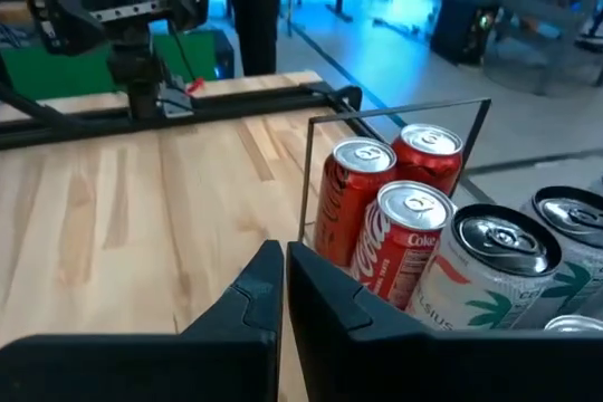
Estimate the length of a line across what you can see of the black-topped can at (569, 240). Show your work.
Physical span ≈ 7.7 cm
Edges: (565, 314), (572, 188)
Span in the image = √((572 − 565)² + (314 − 188)²) = 126 px
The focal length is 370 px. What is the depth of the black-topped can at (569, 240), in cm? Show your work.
Depth = focal length × physical span / span in the image = 370 × 7.7 / 126 = 22.6 cm
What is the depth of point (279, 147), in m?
0.634
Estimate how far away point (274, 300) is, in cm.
6.9
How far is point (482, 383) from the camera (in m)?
0.036
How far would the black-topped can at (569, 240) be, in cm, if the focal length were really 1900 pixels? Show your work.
Depth = focal length × physical span / span in the image = 1900 × 7.7 / 126 = 116.1 cm
